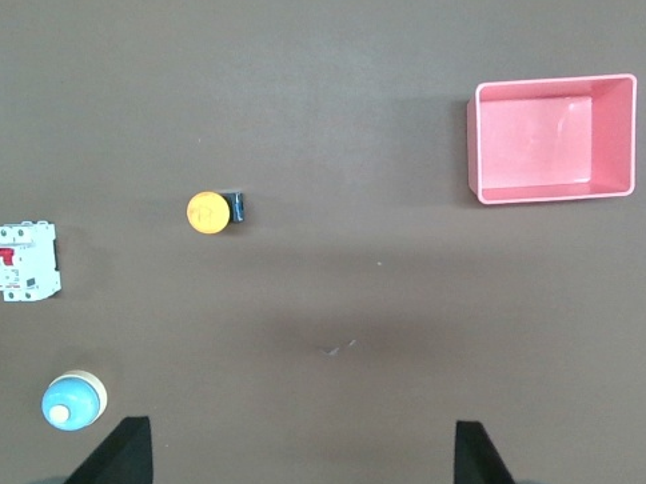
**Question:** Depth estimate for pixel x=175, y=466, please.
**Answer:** About 606 mm.

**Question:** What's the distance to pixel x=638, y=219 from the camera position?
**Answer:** About 535 mm.

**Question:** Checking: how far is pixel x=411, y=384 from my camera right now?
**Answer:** About 576 mm.

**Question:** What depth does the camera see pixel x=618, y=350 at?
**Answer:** About 557 mm.

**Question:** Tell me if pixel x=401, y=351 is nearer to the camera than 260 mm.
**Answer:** No.

